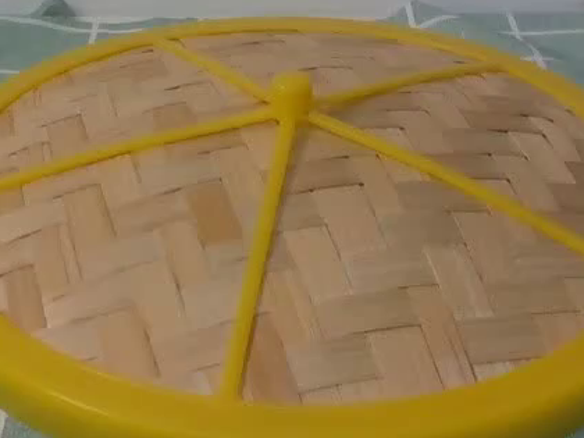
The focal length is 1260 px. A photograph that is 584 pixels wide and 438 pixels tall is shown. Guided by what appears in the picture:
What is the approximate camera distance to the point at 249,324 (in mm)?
349

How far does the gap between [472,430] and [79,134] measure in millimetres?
179

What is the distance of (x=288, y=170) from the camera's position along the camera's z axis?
39.6 centimetres

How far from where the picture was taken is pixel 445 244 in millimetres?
377

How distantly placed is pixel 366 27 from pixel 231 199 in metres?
0.15

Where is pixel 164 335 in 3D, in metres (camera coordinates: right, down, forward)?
(-0.035, 0.032, 0.347)

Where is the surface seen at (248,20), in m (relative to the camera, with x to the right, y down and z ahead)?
(-0.018, -0.082, 0.521)

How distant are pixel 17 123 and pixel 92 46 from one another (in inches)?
2.57

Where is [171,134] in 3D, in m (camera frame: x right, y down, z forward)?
(-0.040, -0.028, 0.416)

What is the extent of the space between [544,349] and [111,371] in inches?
4.64

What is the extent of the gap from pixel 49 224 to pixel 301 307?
0.09 m

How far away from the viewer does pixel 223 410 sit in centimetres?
32.7

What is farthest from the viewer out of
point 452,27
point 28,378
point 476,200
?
point 452,27

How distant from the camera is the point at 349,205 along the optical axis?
385 mm

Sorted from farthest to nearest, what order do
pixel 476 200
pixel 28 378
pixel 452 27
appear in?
pixel 452 27, pixel 476 200, pixel 28 378

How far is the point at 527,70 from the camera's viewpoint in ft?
1.59

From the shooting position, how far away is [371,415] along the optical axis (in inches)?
12.86

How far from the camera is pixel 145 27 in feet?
1.83

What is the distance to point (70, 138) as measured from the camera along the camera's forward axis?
43.0 centimetres

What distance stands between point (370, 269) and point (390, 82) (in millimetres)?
106

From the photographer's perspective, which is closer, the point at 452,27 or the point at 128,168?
the point at 128,168

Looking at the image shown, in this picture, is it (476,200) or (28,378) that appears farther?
(476,200)
